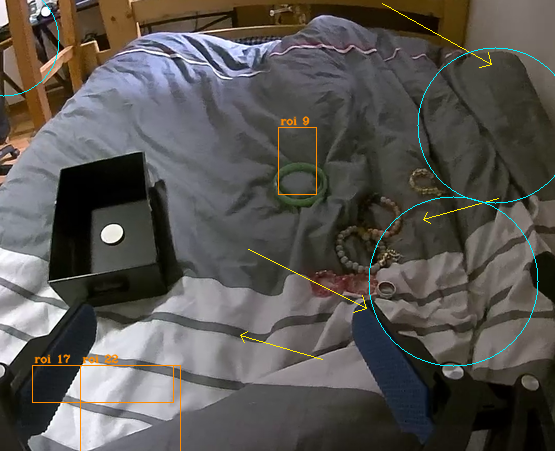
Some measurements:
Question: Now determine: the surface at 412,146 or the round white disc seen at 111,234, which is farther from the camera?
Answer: the surface at 412,146

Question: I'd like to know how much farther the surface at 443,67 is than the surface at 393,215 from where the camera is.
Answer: 25.2cm

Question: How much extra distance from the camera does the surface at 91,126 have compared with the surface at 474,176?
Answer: 7.7cm

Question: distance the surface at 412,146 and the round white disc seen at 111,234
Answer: 42.9cm

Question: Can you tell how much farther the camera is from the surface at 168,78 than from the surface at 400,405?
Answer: 48.3cm

